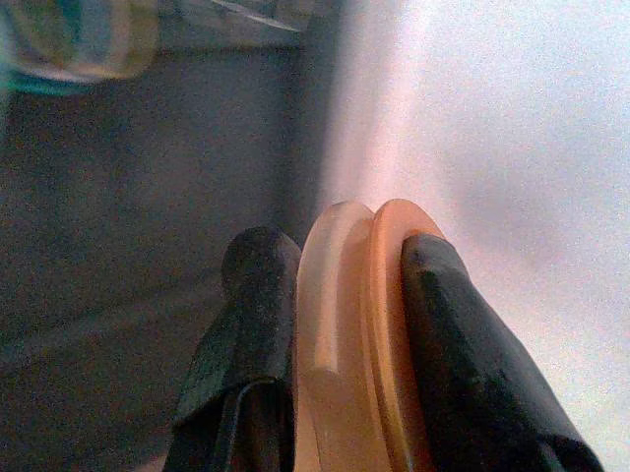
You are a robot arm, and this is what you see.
the point at column 301, row 371 z-depth = 3 inches
distance camera to the point at column 344, row 324 = 3 inches
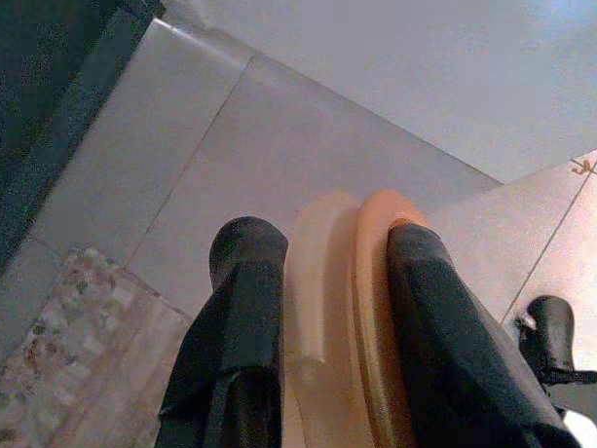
the point at column 580, row 71 z-depth = 13 inches
distance camera to the point at column 268, row 260 = 3 inches
